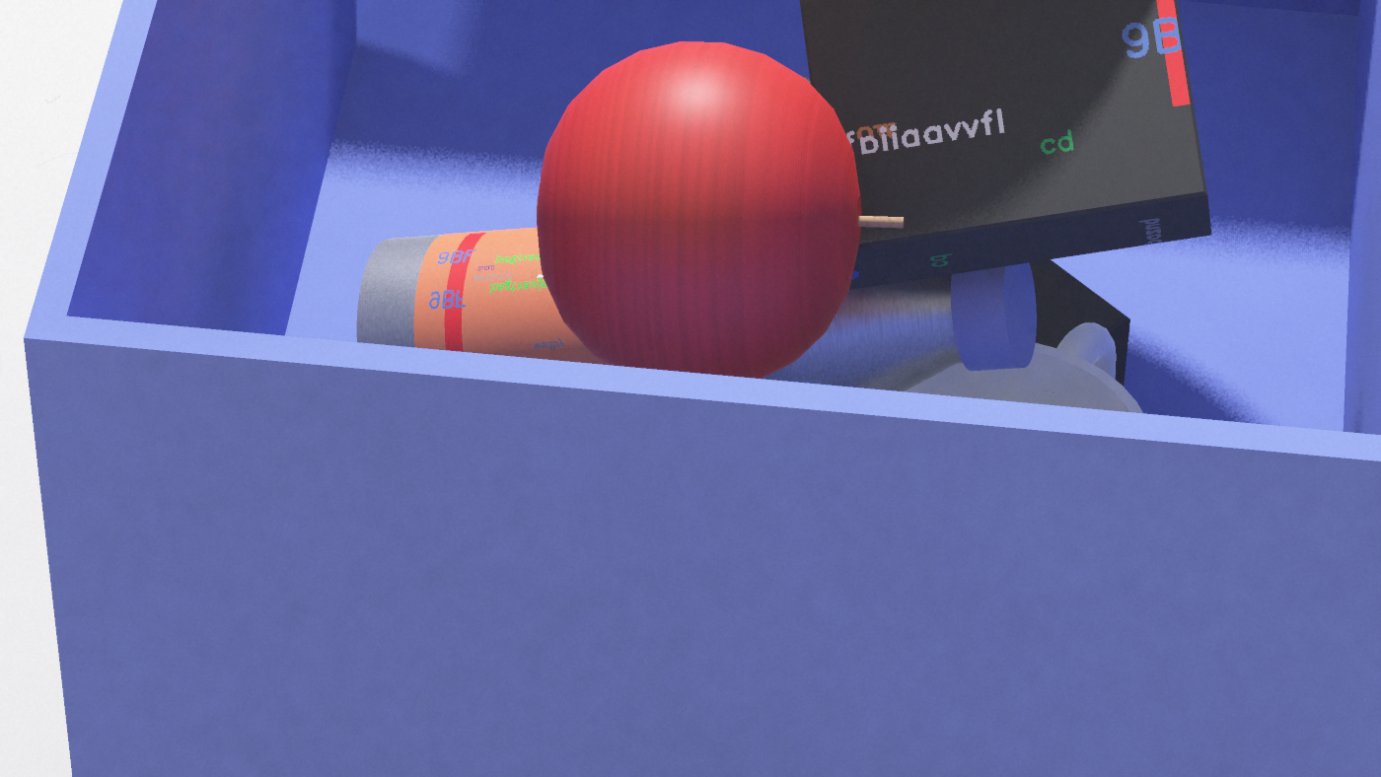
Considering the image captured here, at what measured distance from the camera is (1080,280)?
1411 millimetres

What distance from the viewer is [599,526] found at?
1102 millimetres

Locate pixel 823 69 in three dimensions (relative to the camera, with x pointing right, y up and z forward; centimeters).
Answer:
(3.1, 7.5, 120.9)

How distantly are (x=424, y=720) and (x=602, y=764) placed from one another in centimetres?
4.1

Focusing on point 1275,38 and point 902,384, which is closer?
point 902,384

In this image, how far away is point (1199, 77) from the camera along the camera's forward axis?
4.824 feet

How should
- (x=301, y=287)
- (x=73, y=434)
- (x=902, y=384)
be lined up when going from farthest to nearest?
1. (x=301, y=287)
2. (x=902, y=384)
3. (x=73, y=434)

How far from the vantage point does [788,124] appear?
1.15 metres

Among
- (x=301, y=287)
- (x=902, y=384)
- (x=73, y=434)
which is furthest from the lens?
(x=301, y=287)

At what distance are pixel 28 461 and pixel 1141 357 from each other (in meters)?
0.30

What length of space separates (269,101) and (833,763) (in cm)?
27.8

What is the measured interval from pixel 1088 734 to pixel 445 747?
0.477ft

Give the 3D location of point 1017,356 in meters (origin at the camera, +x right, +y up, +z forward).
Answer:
(0.078, 0.008, 1.225)

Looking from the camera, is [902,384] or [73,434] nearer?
[73,434]

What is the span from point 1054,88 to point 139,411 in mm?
240

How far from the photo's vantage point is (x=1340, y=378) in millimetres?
1386

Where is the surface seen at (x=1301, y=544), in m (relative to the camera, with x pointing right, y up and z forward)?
(0.128, -0.033, 1.082)

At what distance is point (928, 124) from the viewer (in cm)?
120.1

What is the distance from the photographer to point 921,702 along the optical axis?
1.13 m

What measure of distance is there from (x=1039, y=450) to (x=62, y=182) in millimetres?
448

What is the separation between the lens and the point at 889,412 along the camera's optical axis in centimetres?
107.0

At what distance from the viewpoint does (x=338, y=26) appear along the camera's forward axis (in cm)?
143.9

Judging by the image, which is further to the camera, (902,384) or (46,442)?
(902,384)
